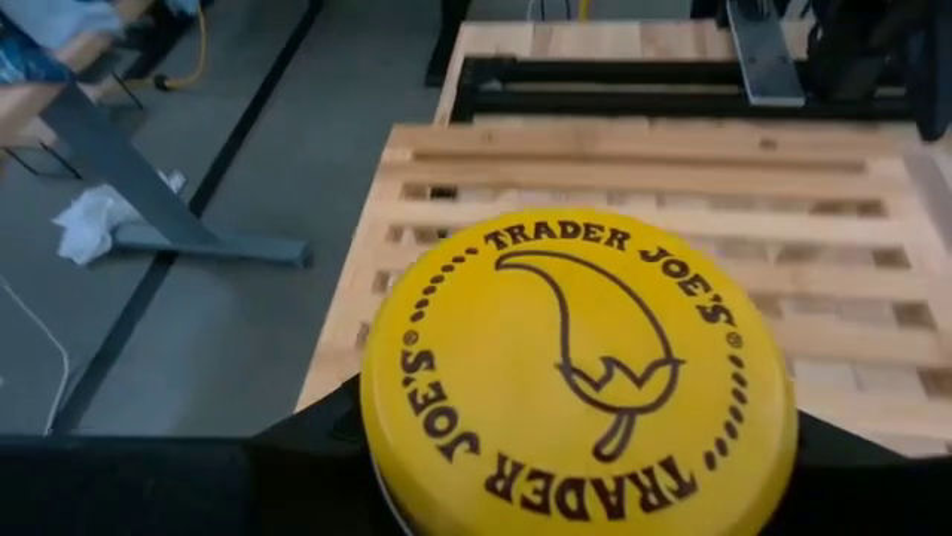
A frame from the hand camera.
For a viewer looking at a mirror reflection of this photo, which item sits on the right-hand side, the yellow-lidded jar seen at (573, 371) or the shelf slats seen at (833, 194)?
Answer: The yellow-lidded jar
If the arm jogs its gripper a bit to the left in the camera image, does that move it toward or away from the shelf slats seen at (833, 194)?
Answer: Away from
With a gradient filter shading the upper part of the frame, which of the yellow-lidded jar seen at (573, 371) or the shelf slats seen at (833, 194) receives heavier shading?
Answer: The shelf slats
